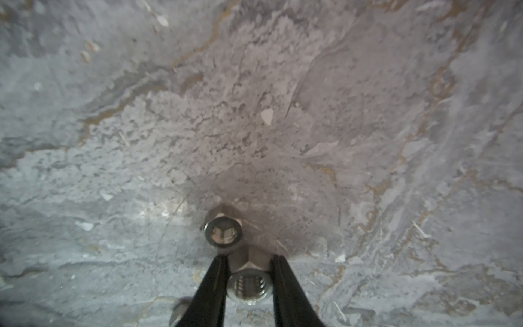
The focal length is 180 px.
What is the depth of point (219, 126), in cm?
7.3
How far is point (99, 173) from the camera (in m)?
0.076
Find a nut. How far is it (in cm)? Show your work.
Location: (222, 225)
Edge pixels: (203, 226), (241, 225)
Size in the image = sqrt((241 - 203)**2 + (226 - 225)**2) = 38 px
Real size ~ 1.7 cm
Distance = focal length * real size / size in the image = 180 * 1.7 / 38 = 8.1 cm
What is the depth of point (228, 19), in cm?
6.1
